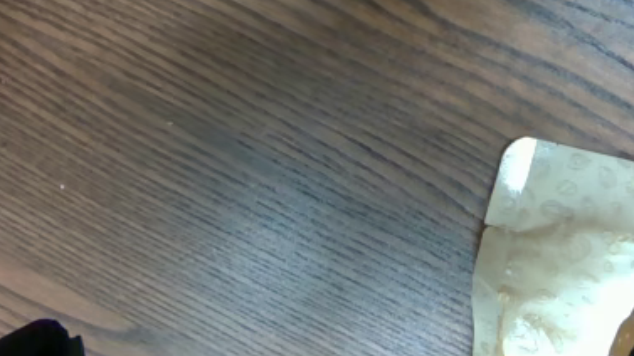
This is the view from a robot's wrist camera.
* **pixel <402, 155> behind pixel <517, 14> (depth) (cm):** 2
* **line length pixel <517, 14> to pixel <402, 155> (cm):** 5
* **distance camera to pixel <103, 120> (cm):** 19
* **pixel <379, 338> observed depth (cm):** 19
* **pixel <126, 66> observed depth (cm):** 18
